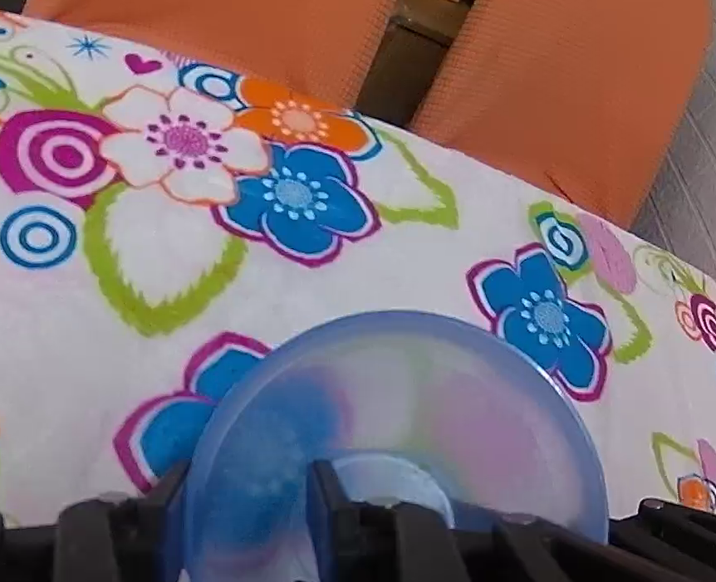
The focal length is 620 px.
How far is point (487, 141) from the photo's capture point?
31.15 inches

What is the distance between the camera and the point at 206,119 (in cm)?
26.2

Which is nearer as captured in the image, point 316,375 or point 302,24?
point 316,375

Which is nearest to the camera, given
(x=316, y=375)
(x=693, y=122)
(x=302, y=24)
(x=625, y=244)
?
(x=316, y=375)

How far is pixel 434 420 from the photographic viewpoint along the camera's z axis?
165mm

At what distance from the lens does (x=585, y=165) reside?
838mm

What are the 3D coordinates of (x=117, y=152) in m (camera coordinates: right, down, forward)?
(-0.094, -0.056, 0.229)

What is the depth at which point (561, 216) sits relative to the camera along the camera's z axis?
1.185 feet

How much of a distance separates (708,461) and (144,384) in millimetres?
313

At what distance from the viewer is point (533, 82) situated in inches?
29.52

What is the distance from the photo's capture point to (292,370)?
14.8 centimetres

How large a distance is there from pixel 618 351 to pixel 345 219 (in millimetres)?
170

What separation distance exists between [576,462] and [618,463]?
0.451 feet

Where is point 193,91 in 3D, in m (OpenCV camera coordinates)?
(-0.074, -0.093, 0.269)

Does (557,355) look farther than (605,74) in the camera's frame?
No

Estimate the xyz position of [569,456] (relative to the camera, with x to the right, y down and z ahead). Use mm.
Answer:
(58, 44, 158)

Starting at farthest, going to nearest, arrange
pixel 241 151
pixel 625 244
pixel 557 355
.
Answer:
pixel 625 244
pixel 557 355
pixel 241 151

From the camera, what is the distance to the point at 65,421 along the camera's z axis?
0.17 m

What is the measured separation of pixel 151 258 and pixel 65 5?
544mm

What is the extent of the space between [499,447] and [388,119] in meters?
0.93

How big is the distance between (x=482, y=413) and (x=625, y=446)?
0.16 meters

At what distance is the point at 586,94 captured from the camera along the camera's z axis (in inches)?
30.40
